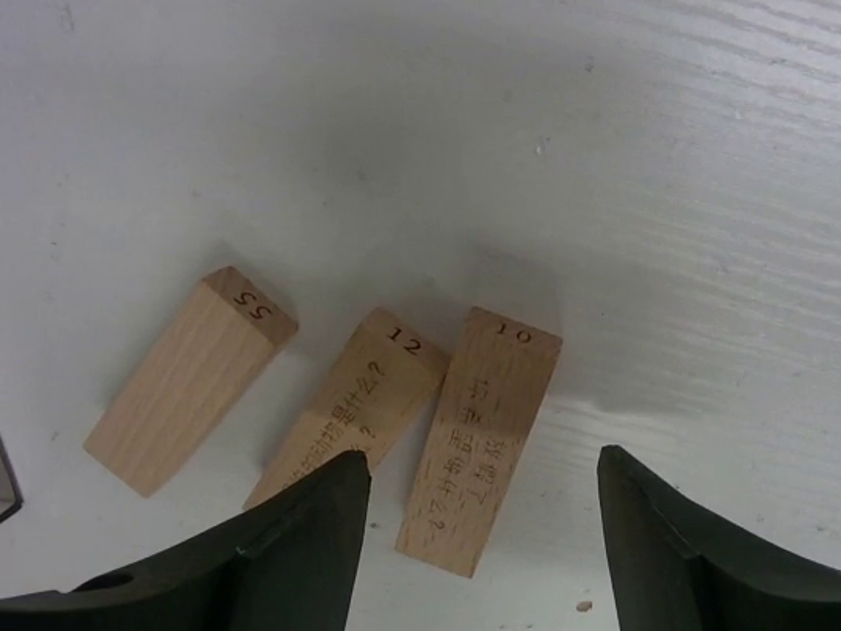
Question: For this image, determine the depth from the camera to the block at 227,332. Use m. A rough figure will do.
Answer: 0.16 m

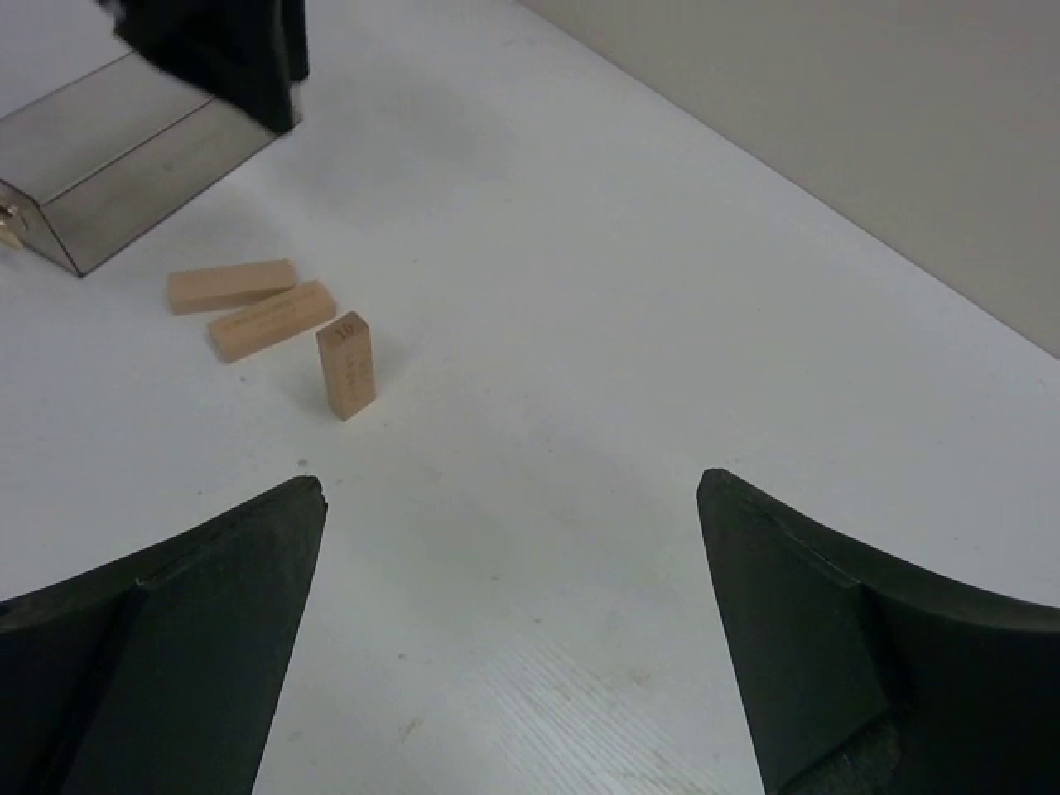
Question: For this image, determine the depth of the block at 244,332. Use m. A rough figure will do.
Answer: 0.40 m

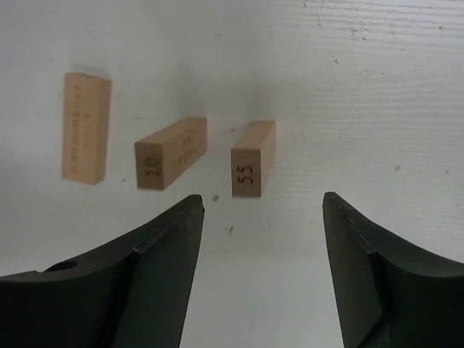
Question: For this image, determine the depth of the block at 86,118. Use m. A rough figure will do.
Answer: 0.22 m

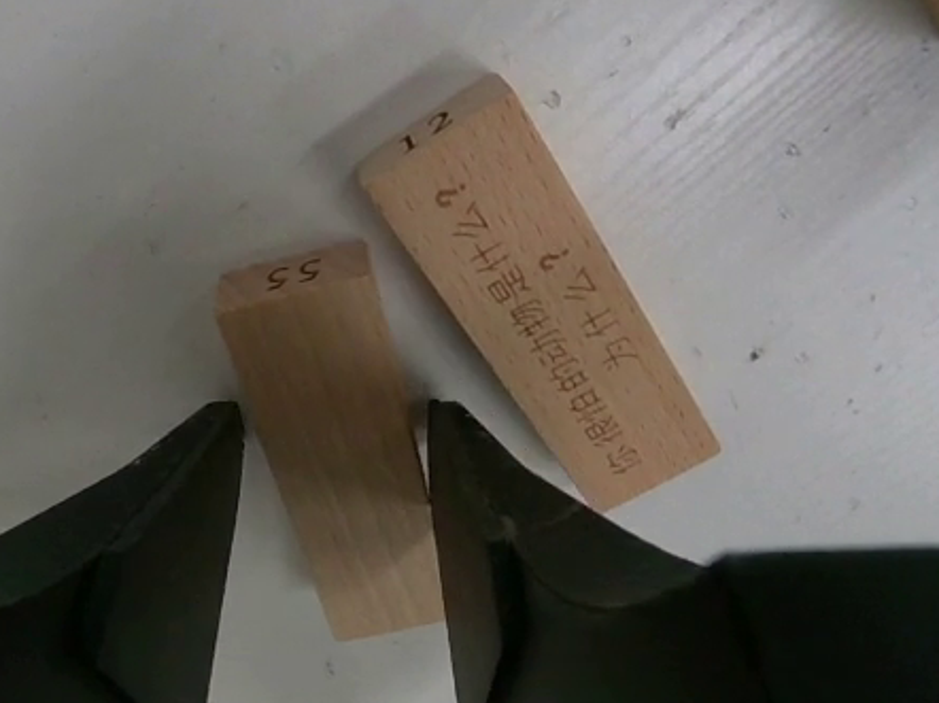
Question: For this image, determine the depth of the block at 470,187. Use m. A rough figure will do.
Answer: 0.12 m

